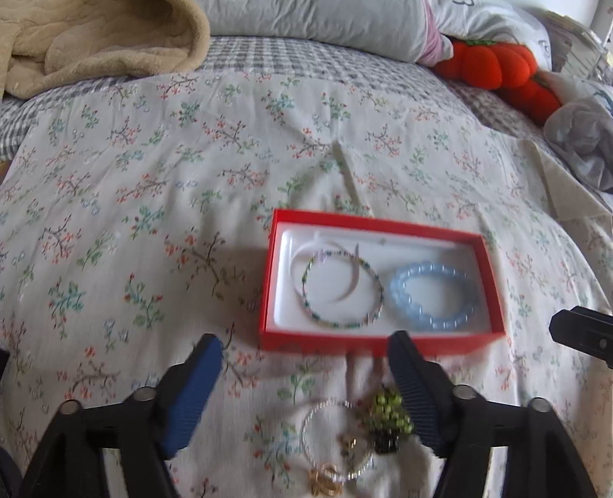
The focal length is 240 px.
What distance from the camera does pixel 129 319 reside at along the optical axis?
19.0cm

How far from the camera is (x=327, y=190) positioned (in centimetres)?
29.5

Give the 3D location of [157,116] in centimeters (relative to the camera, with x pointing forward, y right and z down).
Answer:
(32.8, -21.6, -20.4)

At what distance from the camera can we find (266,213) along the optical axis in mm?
264

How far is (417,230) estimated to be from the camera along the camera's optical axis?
213mm

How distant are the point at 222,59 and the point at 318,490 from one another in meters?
0.573

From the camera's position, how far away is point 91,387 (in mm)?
151

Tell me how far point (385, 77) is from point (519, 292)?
44.0 cm

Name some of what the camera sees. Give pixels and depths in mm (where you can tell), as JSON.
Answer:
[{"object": "thin multicoloured bead bracelet", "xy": [342, 289]}, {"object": "beige blanket", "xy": [95, 41]}, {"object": "orange plush", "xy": [494, 64], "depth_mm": 491}, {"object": "red box", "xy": [383, 343]}, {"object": "chunky light-blue bead bracelet", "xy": [430, 293]}]

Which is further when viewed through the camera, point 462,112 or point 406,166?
point 462,112

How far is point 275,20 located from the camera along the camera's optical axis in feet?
1.509

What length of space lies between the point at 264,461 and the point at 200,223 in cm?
20.8

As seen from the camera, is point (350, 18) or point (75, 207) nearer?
point (75, 207)

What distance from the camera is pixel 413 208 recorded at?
11.61 inches

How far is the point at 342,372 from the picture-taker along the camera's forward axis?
203 millimetres

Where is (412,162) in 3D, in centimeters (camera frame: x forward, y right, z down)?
(37.6, 15.4, -14.0)

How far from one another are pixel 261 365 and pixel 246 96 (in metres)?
0.344

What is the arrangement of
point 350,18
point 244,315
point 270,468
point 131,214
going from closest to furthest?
point 270,468, point 244,315, point 131,214, point 350,18
